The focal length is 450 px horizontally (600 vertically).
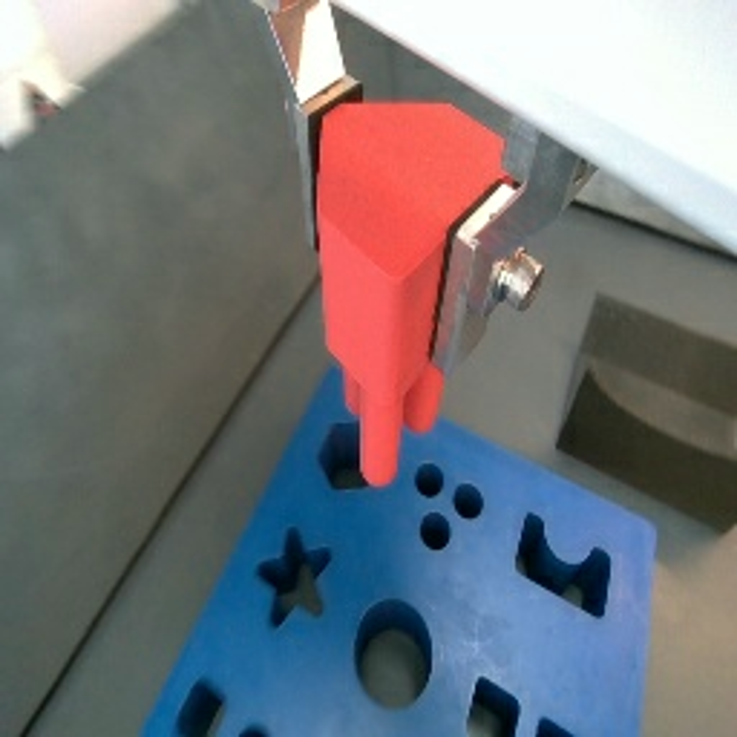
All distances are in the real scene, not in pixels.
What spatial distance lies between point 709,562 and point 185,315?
1.334 ft

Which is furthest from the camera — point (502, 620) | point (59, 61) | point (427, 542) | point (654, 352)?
point (59, 61)

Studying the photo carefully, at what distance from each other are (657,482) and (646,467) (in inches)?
0.49

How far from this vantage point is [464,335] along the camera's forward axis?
14.4 centimetres

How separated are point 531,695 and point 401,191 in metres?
0.210

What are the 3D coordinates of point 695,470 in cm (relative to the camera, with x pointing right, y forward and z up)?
(22.2, 29.6, -4.9)

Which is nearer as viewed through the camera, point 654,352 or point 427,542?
point 427,542

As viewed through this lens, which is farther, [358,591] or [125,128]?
[125,128]

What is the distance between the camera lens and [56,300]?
299mm

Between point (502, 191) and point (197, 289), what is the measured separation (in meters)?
0.300

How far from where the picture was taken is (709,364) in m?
0.349

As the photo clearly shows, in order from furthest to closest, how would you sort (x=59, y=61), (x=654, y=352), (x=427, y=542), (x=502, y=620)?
(x=59, y=61) > (x=654, y=352) > (x=427, y=542) > (x=502, y=620)

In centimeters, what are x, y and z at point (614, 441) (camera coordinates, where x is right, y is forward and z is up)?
(18.2, 31.9, -3.8)

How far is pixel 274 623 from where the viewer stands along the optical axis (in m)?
0.267

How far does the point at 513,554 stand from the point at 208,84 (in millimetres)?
374

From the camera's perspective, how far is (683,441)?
288 mm

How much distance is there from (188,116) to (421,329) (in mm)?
324

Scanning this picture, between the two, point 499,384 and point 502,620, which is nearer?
point 502,620

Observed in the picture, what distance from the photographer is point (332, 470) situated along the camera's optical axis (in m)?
0.338

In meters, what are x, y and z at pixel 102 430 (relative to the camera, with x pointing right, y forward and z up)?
(-0.179, 0.311, -0.031)

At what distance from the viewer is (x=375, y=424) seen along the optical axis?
172 mm

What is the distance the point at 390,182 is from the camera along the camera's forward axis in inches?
5.07

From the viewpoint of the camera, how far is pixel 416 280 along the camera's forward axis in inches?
4.88
